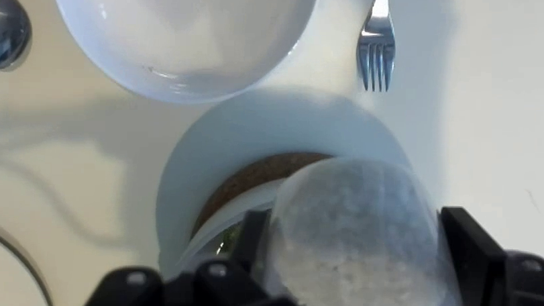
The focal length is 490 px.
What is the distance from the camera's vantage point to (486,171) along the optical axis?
39.5 cm

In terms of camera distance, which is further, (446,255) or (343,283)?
(446,255)

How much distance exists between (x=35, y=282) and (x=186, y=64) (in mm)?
213

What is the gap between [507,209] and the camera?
1.307 ft

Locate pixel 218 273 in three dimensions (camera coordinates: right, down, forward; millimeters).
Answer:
(-13, 30, 119)

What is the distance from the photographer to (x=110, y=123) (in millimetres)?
389

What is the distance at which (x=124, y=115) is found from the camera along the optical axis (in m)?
0.389

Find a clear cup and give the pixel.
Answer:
(353, 200)

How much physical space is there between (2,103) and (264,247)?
327 mm

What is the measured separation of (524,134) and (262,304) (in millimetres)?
359

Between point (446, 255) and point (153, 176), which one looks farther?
point (153, 176)

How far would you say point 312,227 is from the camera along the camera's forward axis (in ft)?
0.467

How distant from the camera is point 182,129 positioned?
39.0cm

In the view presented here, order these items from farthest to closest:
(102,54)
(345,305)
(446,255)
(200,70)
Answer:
(200,70), (102,54), (446,255), (345,305)

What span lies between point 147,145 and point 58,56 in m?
0.097

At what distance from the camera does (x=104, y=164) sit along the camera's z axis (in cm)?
39.2

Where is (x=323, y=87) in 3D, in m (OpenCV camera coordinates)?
(0.040, -0.051, 0.387)

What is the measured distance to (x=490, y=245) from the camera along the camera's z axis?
0.450 ft
